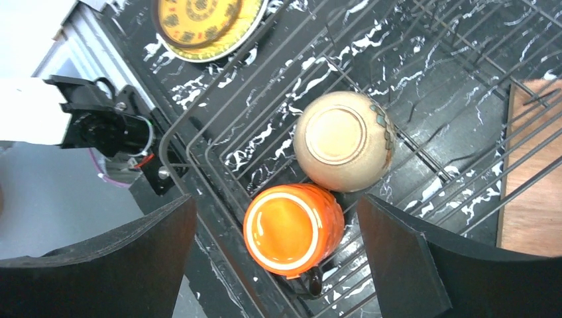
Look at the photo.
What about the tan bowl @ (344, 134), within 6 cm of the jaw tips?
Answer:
No
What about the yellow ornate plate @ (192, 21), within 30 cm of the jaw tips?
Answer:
No
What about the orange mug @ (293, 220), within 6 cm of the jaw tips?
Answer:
No
